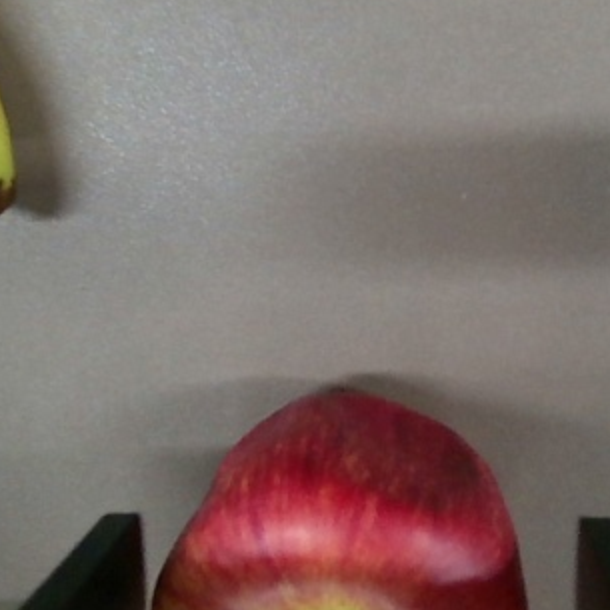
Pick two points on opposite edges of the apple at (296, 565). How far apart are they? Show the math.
Real size ≈ 6.1 cm
Endpoints: (165, 565), (519, 565)
Size in pixels = 519 - 165 = 354 px
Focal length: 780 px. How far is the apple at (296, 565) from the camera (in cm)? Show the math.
Depth = focal length * real size / size in pixels = 780 * 6.1 / 354 = 13.4 cm
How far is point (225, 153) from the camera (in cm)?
17.6
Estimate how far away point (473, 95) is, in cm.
17.2
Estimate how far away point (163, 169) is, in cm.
17.7
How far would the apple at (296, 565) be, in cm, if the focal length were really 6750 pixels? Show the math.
Depth = focal length * real size / size in pixels = 6750 * 6.1 / 354 = 116.3 cm
